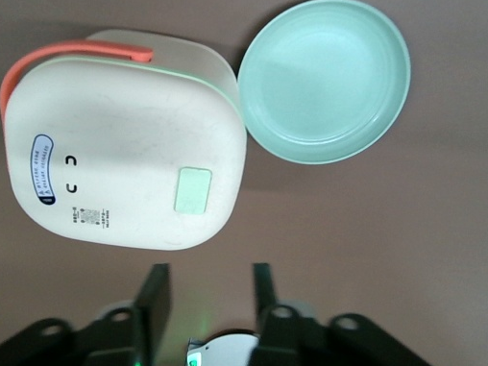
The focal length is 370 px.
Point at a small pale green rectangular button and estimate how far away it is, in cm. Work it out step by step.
Location: (192, 189)
Edges: (177, 188), (208, 193)
Apparent size = √((208 - 177)² + (193 - 188)²) = 31 px
Physical size ≈ 2.5 cm
Distance = focal length × physical size / apparent size = 370 × 2.5 / 31 = 29.8 cm
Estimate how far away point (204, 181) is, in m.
0.289
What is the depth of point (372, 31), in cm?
41.1
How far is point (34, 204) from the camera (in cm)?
29.5
